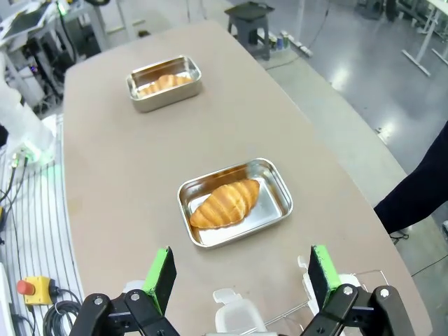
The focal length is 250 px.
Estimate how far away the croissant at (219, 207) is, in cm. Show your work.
True size ≈ 12.9 cm
Edge pixels: (191, 217), (258, 194)
Apparent size = sqrt((258 - 191)^2 + (217 - 194)^2) = 71 px
Distance = focal length * true size / apparent size = 250 * 12.9 / 71 = 45.4 cm
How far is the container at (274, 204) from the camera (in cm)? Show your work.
True size ≈ 19.3 cm
Edge pixels: (183, 220), (285, 186)
Apparent size = sqrt((285 - 183)^2 + (220 - 186)^2) = 108 px
Distance = focal length * true size / apparent size = 250 * 19.3 / 108 = 44.7 cm
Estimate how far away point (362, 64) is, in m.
2.119
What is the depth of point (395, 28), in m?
2.667
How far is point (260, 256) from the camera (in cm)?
43.0
